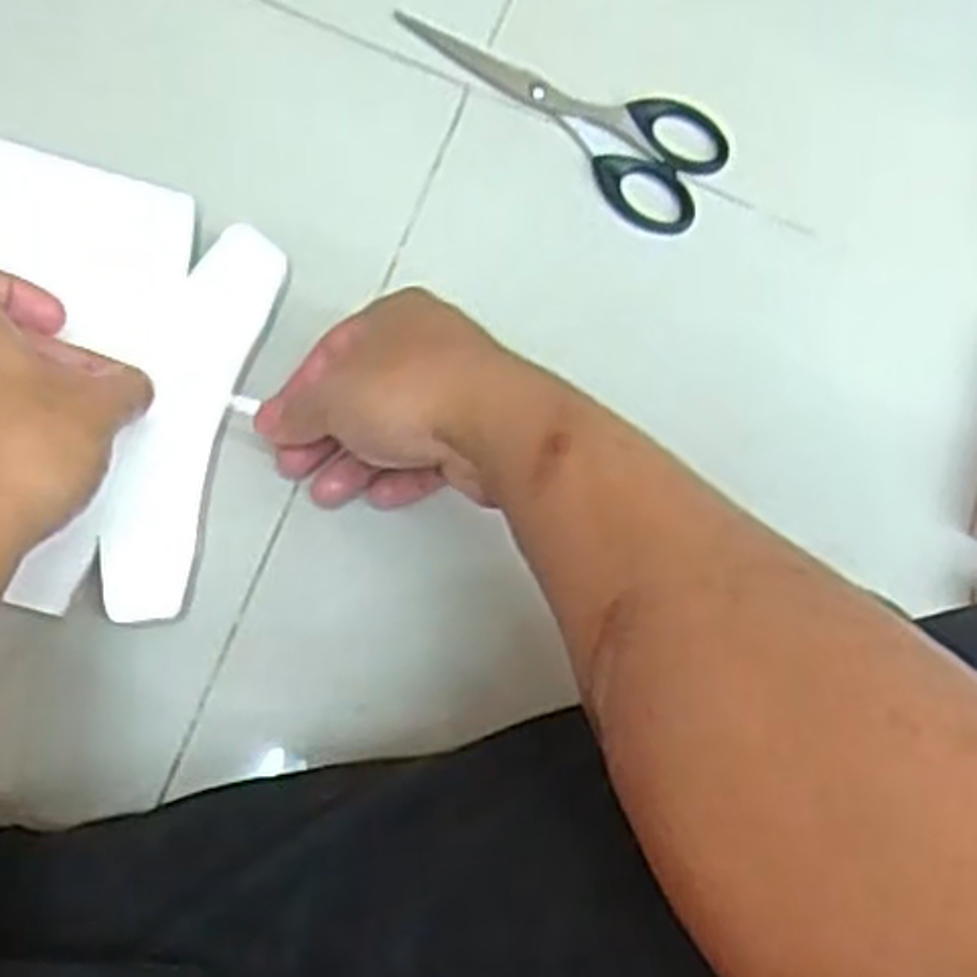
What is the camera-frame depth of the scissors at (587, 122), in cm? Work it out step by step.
Edges: (395, 22), (723, 128)
Actual size across the line of sight ≈ 15.2 cm
Size in pixels = √((723 - 395)² + (128 - 22)²) = 345 px
Focal length ≈ 1270 px
Depth = focal length · actual size / size in pixels = 1270 · 15.2 / 345 = 56.0 cm
